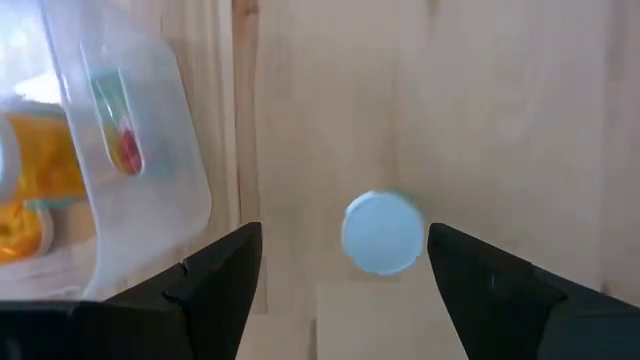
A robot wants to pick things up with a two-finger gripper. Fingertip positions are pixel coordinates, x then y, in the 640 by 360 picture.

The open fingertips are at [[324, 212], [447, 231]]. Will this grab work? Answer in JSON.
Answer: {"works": true}

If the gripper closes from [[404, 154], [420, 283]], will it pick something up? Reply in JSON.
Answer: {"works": true}

